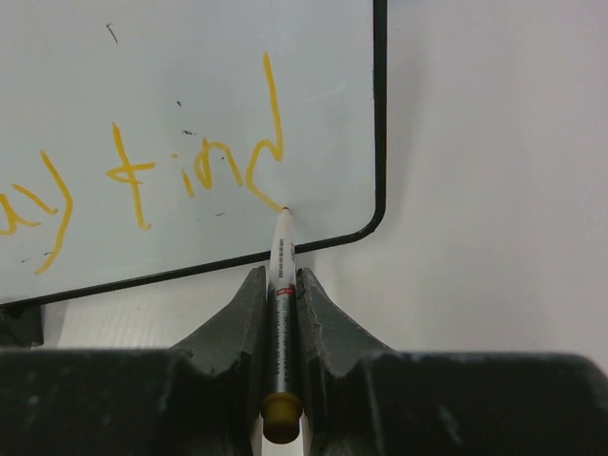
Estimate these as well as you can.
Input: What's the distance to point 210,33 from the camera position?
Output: Around 16.2 centimeters
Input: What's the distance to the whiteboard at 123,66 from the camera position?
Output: Around 16.5 centimeters
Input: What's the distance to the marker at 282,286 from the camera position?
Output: Around 12.9 centimeters
